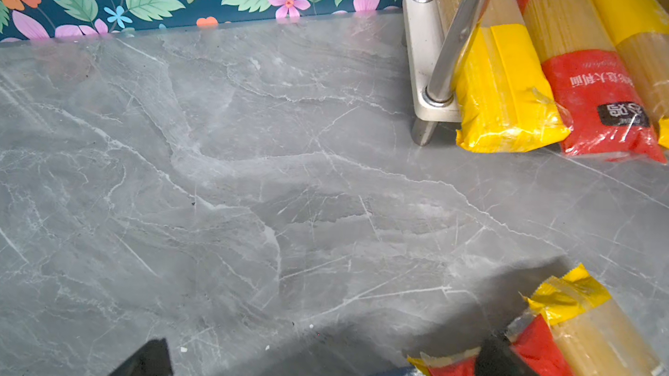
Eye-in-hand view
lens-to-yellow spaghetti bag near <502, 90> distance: 27.5 cm
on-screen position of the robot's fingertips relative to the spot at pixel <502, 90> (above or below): below
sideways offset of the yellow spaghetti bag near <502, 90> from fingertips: 15.1 cm to the right
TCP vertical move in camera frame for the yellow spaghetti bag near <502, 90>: up
